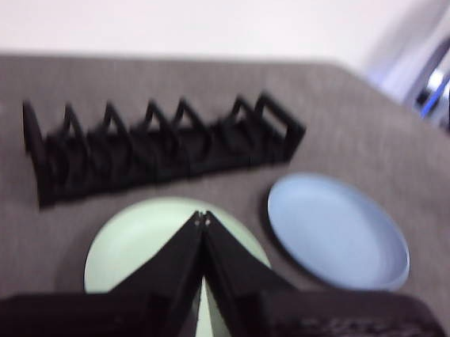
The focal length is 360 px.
Suppose the picture is shown in a mirror. Does the blue plate at pixel column 340, row 235 then appear on the left?
A. no
B. yes
B
If an object at the centre and the pale green plate at pixel column 135, row 233 were listed from right to left, would the pale green plate at pixel column 135, row 233 be listed before or after the centre object?
A. after
B. before
A
